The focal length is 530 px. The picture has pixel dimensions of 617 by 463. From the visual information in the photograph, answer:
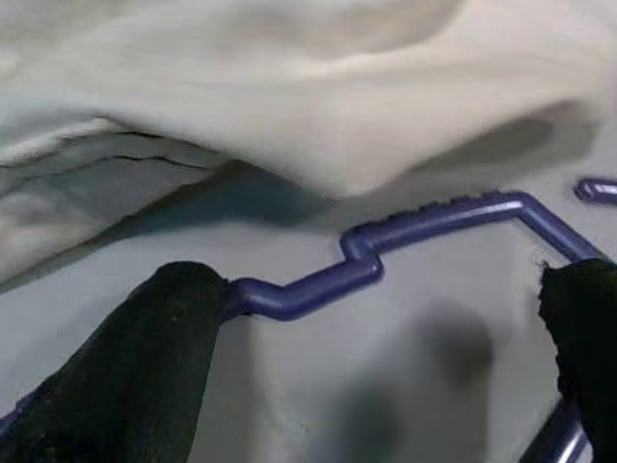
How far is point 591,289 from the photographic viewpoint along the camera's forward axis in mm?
84

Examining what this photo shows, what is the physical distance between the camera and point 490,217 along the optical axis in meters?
0.129

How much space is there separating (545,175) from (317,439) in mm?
91

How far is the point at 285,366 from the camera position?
0.109 meters

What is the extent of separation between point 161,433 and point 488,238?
0.088 metres

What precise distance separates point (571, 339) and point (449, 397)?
32mm

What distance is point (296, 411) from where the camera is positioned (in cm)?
10.7

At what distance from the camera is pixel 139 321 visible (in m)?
0.084

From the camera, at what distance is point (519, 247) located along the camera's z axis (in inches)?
4.98

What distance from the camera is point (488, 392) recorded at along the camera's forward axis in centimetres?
10.9

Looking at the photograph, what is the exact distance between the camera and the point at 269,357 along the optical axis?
109 millimetres

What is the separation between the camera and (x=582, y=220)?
5.20 inches

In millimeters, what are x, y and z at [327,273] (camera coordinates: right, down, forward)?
(5, 10, 120)

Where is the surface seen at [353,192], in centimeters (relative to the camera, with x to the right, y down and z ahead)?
(1.0, -0.9, 11.2)

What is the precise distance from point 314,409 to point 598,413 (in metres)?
0.055

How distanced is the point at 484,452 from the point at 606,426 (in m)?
0.059

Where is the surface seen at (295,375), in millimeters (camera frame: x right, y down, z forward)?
(-3, 30, 109)
